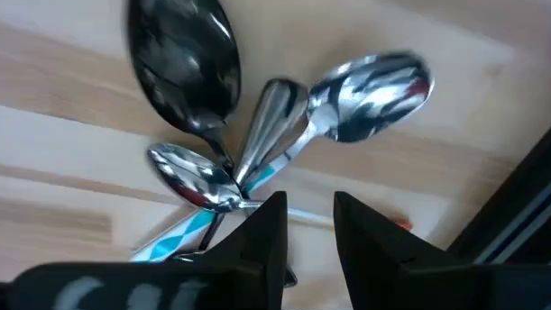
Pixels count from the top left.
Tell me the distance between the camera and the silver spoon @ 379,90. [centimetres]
Approx. 12.4 centimetres.

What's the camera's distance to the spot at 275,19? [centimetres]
Approx. 12.3 centimetres.

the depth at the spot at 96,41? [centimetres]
Approx. 12.5 centimetres.

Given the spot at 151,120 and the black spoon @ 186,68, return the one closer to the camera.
The black spoon @ 186,68.

